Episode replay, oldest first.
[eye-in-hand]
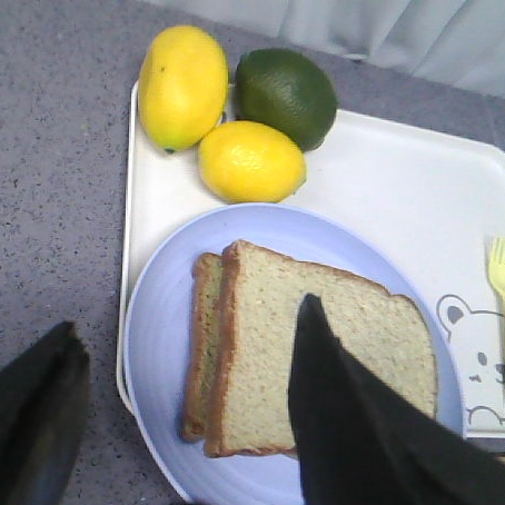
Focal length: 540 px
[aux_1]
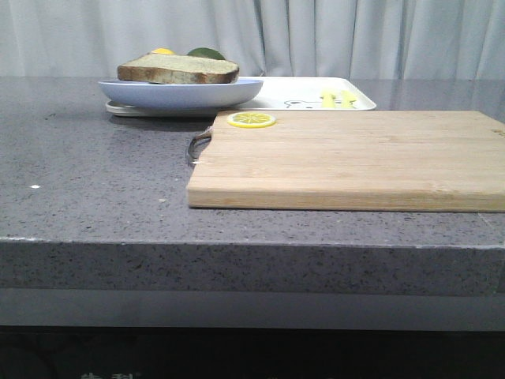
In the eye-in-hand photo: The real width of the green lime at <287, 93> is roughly 79 mm.
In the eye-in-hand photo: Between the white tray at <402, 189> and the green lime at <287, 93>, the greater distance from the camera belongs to the white tray.
